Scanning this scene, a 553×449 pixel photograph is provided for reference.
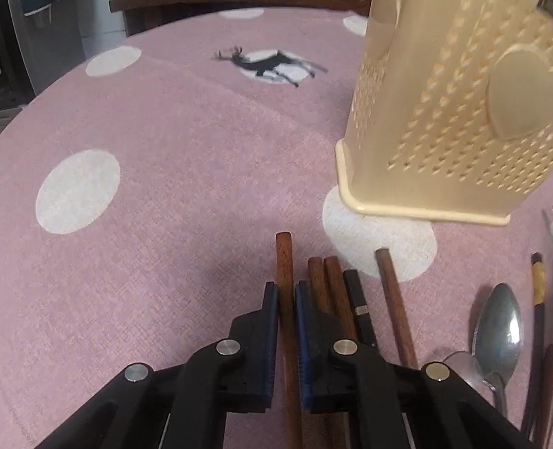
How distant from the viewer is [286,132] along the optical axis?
0.658ft

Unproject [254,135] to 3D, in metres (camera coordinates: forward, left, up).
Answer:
(0.197, 0.015, 0.061)

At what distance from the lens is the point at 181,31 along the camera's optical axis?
306 millimetres

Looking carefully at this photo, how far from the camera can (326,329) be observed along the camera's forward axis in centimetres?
8.8

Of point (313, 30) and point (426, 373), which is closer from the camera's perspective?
point (426, 373)

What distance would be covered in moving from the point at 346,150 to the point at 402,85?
3.19 inches

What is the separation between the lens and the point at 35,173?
6.69 inches

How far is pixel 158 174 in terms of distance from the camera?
17.3 centimetres

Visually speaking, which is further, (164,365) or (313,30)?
(313,30)

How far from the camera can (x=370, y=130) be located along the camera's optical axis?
0.417ft

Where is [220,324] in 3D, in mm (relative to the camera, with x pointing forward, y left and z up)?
(128, 26, -45)

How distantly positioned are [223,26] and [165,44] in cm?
8.2

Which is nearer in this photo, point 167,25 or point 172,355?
point 172,355

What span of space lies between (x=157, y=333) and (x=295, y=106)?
186 mm

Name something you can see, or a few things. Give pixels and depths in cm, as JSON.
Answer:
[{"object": "gold-banded black chopstick", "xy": [537, 292], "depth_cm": 13.6}, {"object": "brown wooden chopstick", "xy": [284, 257], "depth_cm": 13.6}, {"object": "cream perforated utensil holder", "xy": [470, 93], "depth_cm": 9.3}]

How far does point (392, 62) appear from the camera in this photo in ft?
0.31

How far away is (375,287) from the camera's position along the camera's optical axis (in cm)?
14.2

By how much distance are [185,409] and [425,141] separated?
0.14 m
